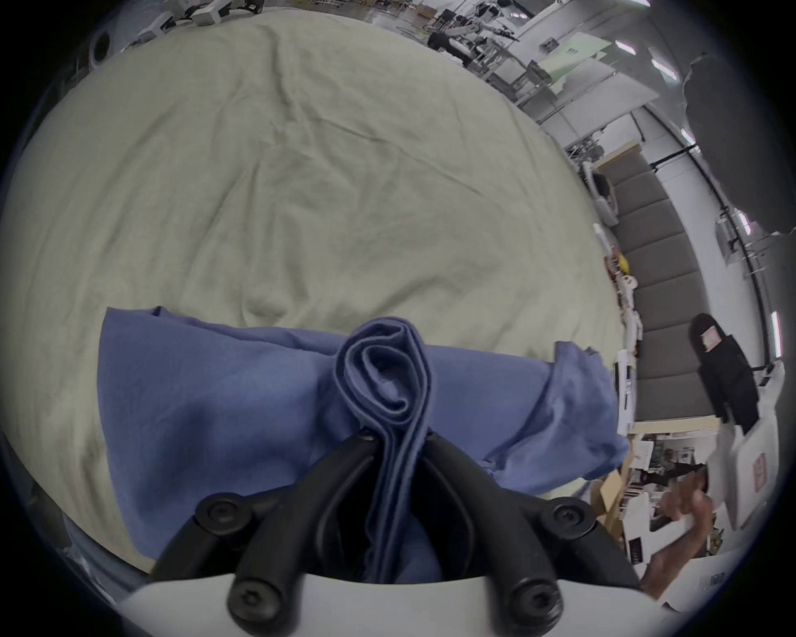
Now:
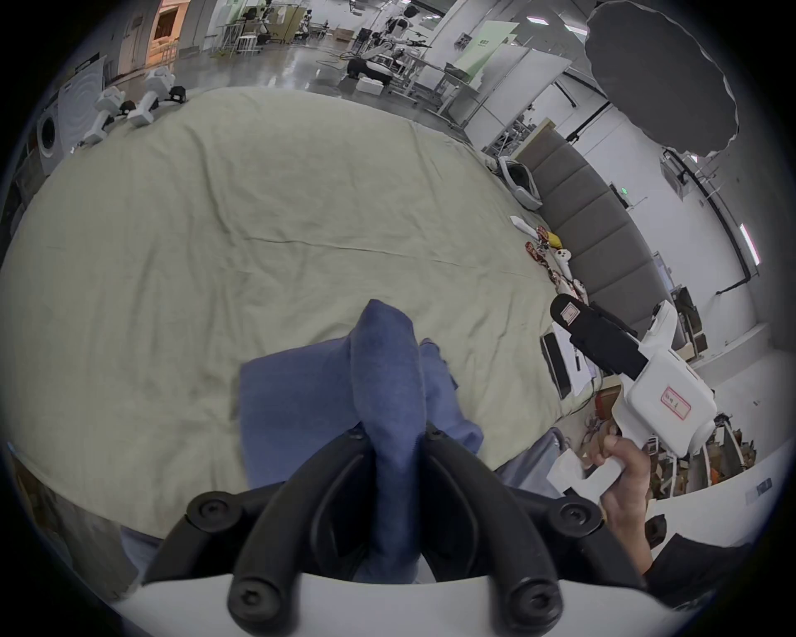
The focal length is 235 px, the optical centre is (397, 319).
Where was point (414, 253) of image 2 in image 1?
[525, 220]
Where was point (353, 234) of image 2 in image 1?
[462, 167]
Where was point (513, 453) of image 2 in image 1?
[564, 493]
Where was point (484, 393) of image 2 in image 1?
hidden
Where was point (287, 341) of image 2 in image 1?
[350, 281]
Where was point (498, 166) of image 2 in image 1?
[581, 170]
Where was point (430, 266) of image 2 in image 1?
[539, 243]
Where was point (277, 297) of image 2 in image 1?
[346, 204]
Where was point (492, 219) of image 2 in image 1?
[581, 219]
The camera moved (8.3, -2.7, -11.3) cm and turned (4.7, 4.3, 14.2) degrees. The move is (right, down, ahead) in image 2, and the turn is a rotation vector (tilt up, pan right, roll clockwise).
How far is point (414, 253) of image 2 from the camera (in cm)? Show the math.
Match in image 1: (525, 220)
Lens distortion: too large to triangulate
Depth ≈ 39.4 cm
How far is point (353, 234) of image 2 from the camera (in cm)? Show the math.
Match in image 1: (462, 167)
Lens distortion: too large to triangulate
Depth ≈ 35.0 cm
